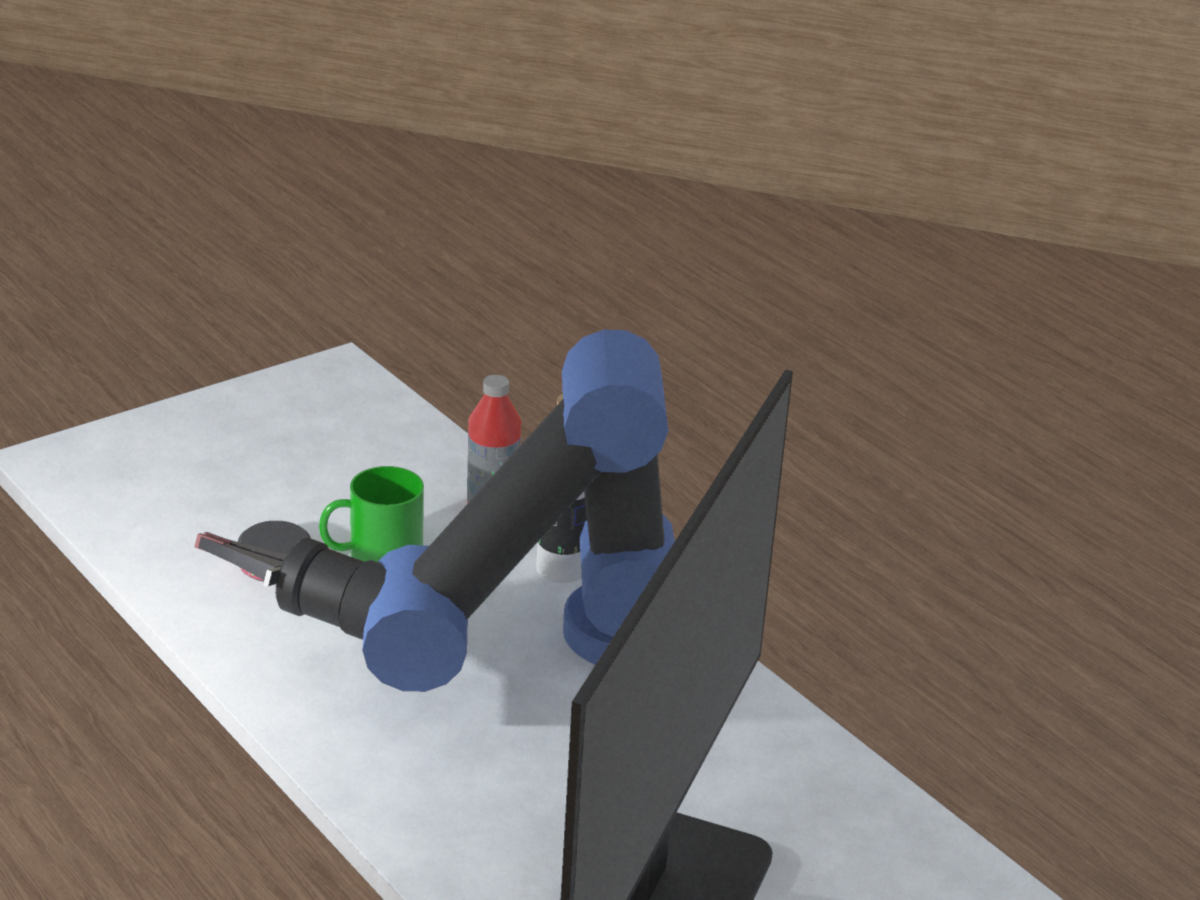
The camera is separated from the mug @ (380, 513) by 248 cm.
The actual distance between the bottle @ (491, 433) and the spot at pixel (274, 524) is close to 28 cm.
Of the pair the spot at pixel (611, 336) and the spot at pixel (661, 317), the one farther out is the spot at pixel (661, 317).
